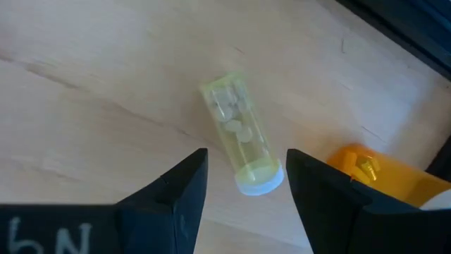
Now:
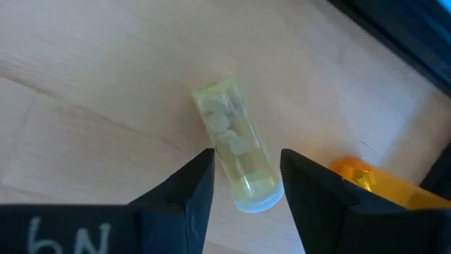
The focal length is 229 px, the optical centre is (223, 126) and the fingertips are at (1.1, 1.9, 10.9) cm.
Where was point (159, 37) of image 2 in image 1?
[168, 34]
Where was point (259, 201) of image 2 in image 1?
[261, 184]
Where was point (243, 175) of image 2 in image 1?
[246, 163]
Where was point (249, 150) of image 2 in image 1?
[253, 139]
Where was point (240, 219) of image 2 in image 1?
[242, 200]
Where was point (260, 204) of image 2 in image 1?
[261, 187]
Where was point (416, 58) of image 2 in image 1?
[419, 47]
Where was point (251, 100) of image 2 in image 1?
[255, 91]
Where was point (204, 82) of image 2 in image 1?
[212, 75]
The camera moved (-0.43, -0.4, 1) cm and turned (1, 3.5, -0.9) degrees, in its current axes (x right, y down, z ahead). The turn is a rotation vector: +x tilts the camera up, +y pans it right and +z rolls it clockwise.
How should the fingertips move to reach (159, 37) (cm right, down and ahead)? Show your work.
Match in image 1: (168, 34)
Lens distortion: small
With the camera's turn undone = (168, 34) rotated by (-1, -3.5, 0.9) degrees = (155, 36)
Disparity in x = 155 - 159 = -4 px, too small to triangulate
Depth ≈ 9.8 cm
Right of the camera = (x - centre x) * depth / focal length = (159 - 223) * 9.8 / 229 = -2.7 cm
Down from the camera = (y - centre y) * depth / focal length = (37 - 126) * 9.8 / 229 = -3.8 cm
From the fingertips = (right, down, depth) - fingertips = (-2.7, -3.8, 9.8) - (1.1, 1.9, 10.9) = (-3.8, -5.7, -1.1) cm
Between the fingers? no
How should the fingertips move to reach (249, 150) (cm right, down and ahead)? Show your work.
Match in image 1: (253, 139)
Lens distortion: small
With the camera's turn undone = (253, 139) rotated by (-1, -3.5, 0.9) degrees = (239, 143)
Disparity in x = 239 - 249 = -10 px
Pixels from centre = 239 - 223 = 16 px
Depth = (focal length * move right - pixels from centre * move ahead) / disparity = (229 * (-0.43) - 16 * 1) / (-10) = (-98.47 - 16) / (-10) = -114.47 / (-10) = 11.4 cm
Right of the camera = (x - centre x) * depth / focal length = (249 - 223) * 11.4 / 229 = 1.3 cm
Down from the camera = (y - centre y) * depth / focal length = (150 - 126) * 11.4 / 229 = 1.2 cm
From the fingertips = (right, down, depth) - fingertips = (1.3, 1.2, 11.4) - (1.1, 1.9, 10.9) = (0.2, -0.7, 0.5) cm
Between the fingers? maybe
